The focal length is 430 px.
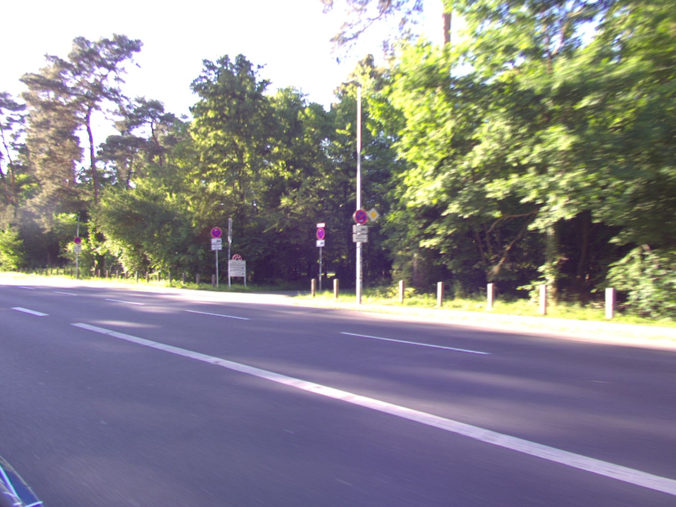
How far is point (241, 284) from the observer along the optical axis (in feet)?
95.2

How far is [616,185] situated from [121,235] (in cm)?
3112

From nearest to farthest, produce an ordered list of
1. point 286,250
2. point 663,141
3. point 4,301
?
1. point 663,141
2. point 4,301
3. point 286,250

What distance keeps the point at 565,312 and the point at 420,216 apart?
687 centimetres

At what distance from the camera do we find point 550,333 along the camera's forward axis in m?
8.57

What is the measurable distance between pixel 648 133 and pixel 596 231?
945 cm

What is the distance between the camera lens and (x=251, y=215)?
29734 mm

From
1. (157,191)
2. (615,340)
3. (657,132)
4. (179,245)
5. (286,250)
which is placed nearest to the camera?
(615,340)

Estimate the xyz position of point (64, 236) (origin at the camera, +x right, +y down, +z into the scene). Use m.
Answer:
(-34.51, -2.09, 54.63)

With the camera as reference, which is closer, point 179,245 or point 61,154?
point 179,245

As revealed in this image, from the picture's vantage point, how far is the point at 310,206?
2861cm

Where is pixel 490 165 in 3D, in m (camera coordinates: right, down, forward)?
(4.77, -2.67, 13.46)

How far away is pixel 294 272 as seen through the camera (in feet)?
114

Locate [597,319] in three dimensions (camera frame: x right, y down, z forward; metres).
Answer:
(7.23, 1.77, 12.00)

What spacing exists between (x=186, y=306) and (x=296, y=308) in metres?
3.82

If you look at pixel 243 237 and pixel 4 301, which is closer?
pixel 4 301

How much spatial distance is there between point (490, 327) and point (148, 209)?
93.2 ft

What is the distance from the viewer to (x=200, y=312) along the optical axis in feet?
40.3

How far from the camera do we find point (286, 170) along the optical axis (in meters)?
34.4

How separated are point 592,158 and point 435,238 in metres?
7.98

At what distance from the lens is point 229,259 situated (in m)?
24.7

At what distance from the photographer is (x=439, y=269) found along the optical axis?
61.5 ft

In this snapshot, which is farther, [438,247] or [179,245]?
[179,245]
